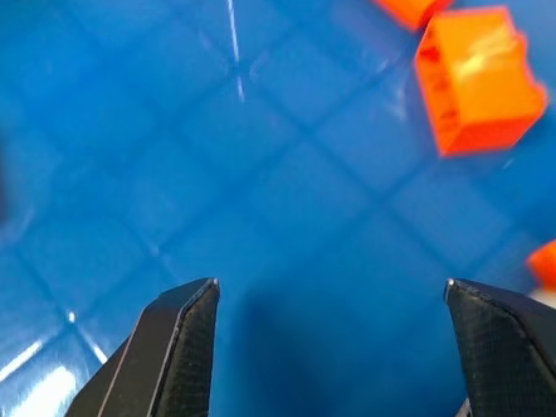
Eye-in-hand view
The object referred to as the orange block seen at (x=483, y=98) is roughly 4 cm long.
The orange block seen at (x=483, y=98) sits 12 cm from the camera.
